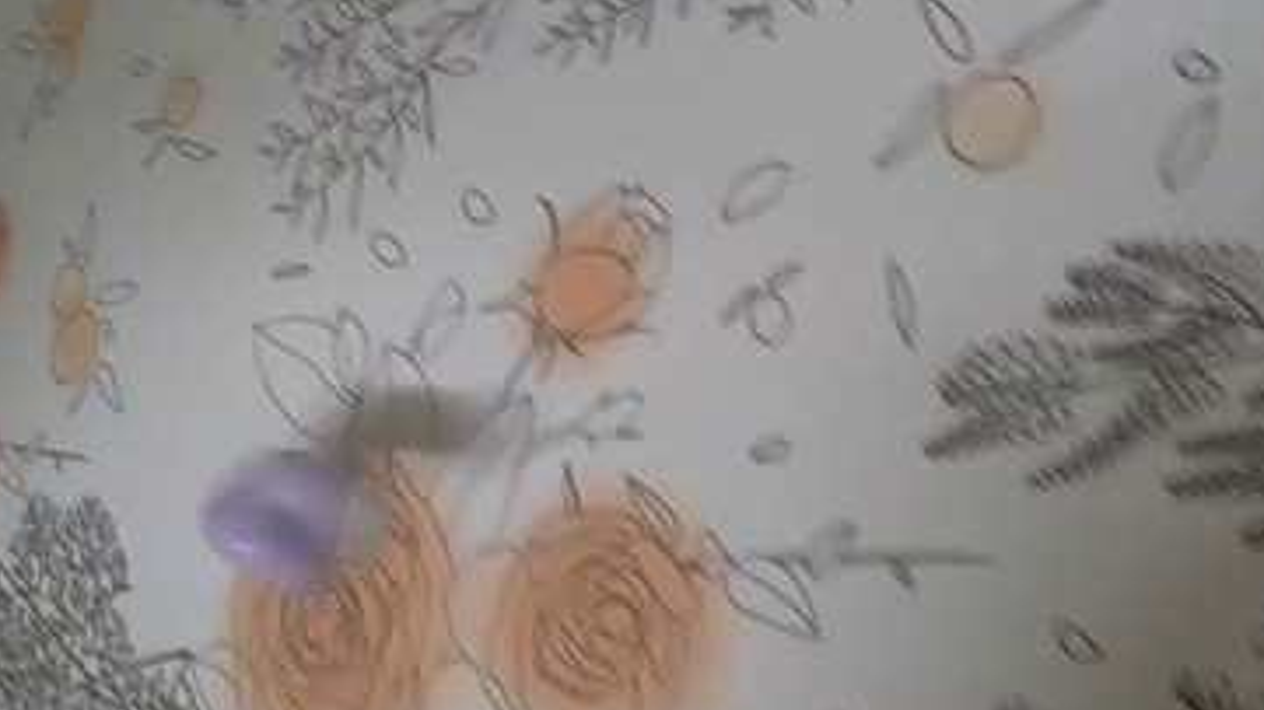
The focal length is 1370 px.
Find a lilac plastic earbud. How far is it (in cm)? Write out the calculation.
Pixel: (288, 512)
Opposite edges: (231, 561), (345, 474)
Size in the image = sqrt((345 - 231)^2 + (561 - 474)^2) = 143 px
Actual size ≈ 1.8 cm
Depth = focal length * actual size / size in the image = 1370 * 1.8 / 143 = 17.2 cm
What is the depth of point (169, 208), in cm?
20.5
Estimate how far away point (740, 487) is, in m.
0.138
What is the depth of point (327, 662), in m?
0.170
